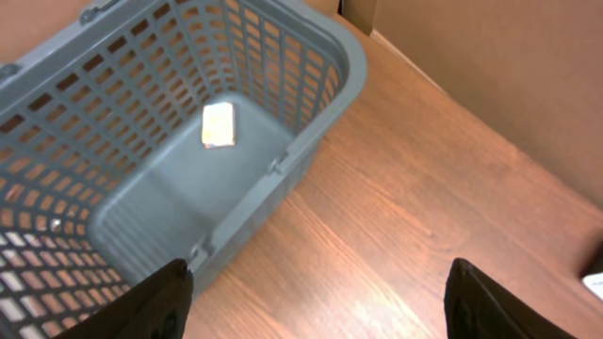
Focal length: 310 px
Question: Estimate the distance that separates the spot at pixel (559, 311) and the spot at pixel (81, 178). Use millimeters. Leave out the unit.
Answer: 767

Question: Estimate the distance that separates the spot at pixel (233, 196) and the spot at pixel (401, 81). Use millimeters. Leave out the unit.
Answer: 422

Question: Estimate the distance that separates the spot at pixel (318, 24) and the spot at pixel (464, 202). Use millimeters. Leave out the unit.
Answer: 412

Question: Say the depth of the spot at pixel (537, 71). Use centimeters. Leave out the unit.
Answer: 49.8

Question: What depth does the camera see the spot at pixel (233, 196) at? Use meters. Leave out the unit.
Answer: 0.522

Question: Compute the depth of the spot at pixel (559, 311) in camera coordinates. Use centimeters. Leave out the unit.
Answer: 48.7

